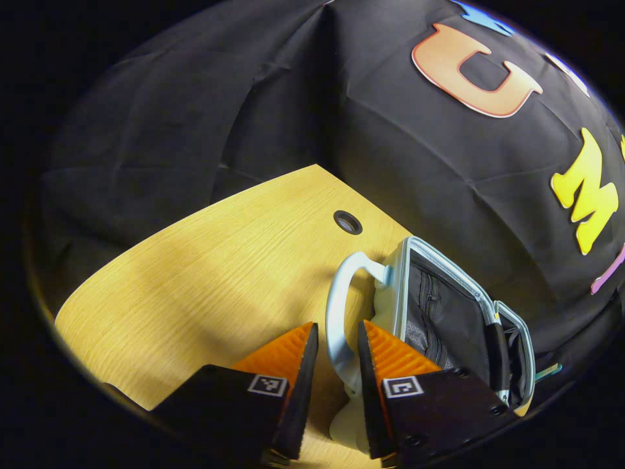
Query: I want to know how far the spot at <321, 314> is from the spot at <500, 251>. [millimetres] Digits only.
Result: 451
Query: which is deeper the spot at <321, 314> or the spot at <206, 109>
Result: spot at <206, 109>
Query: Depth estimate for the spot at <500, 251>, please. [millimetres] Digits only.
Result: 327
Query: Which object, the spot at <312, 311> or the spot at <379, 82>, has more distance to the camera?
Result: spot at <379, 82>
Query: Estimate the camera's range to the spot at <503, 266>. [millimetres] Digits only.
Result: 336
